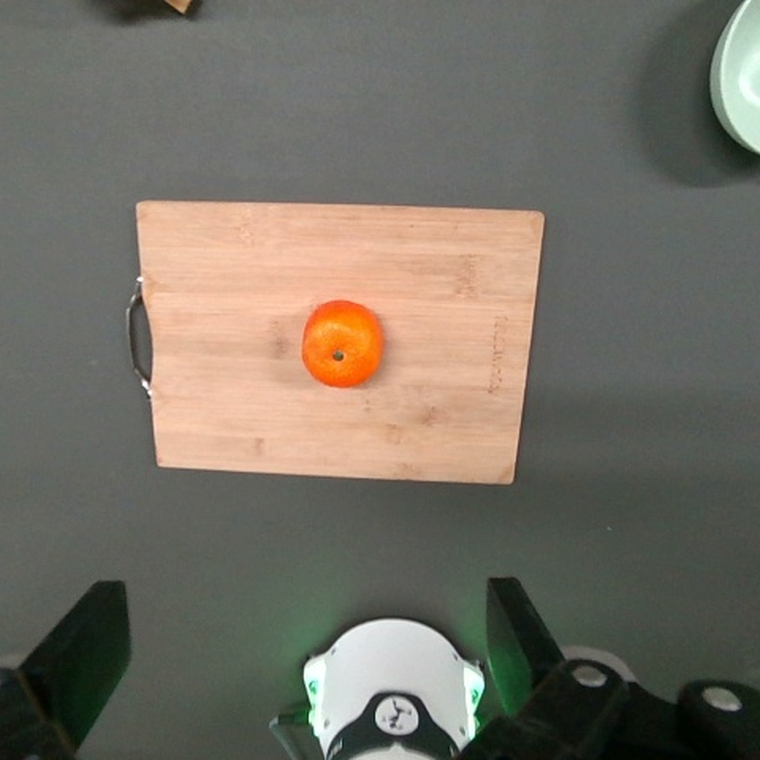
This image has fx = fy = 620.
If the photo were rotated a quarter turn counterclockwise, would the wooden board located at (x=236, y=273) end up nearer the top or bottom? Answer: bottom
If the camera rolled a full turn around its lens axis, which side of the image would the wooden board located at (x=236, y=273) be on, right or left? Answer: left
